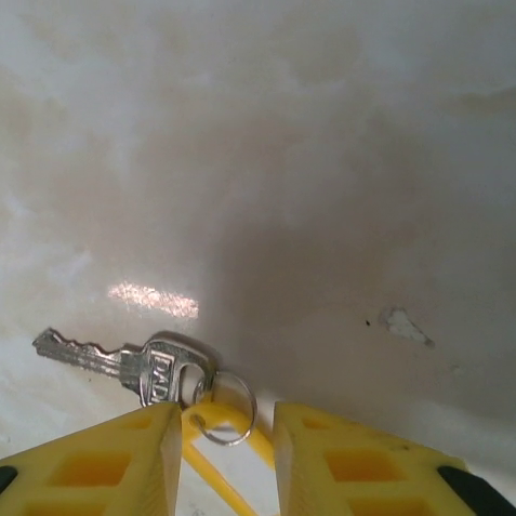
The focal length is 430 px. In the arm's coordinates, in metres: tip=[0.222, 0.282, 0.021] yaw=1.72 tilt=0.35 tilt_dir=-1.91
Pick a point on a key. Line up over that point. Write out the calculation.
Key: pixel (149, 370)
Spot straight below the gripper: (243, 391)
Error right in the picture ≈ -0.025 m
Error up in the picture ≈ 0.002 m
Picture right, in the arm's axes = (cos(yaw), sin(yaw)) = (cos(1.72), sin(1.72)) = (-0.149, 0.989)
Picture up, in the arm's axes = (-sin(yaw), cos(yaw)) = (-0.989, -0.149)
Move = error right × picture right + error up × picture up = -0.025 × (-0.149, 0.989) + 0.002 × (-0.989, -0.149) = (0.002, -0.025) m
Goal = tip + move = (0.222, 0.282) + (0.002, -0.025) = (0.224, 0.257) m
Length of the move = √(0.002² + (-0.025)²) = 0.025 m
Lined up to begin with (within 0.02 m)? 0.025 ≥ 0.02, so no
